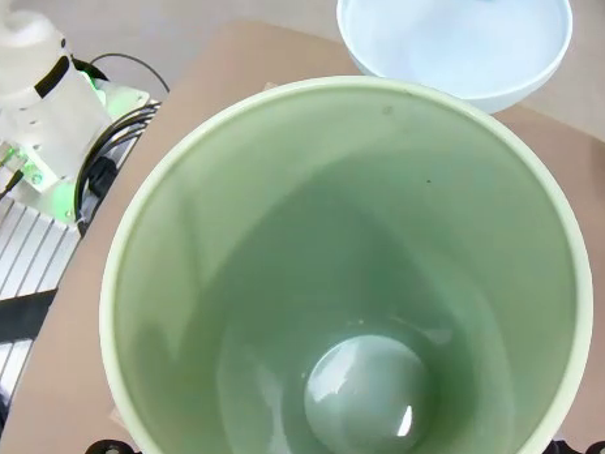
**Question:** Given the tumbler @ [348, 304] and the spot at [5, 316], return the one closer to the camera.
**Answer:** the tumbler @ [348, 304]

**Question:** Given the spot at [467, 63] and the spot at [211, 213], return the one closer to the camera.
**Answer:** the spot at [211, 213]

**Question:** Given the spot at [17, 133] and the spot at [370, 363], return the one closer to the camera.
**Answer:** the spot at [370, 363]

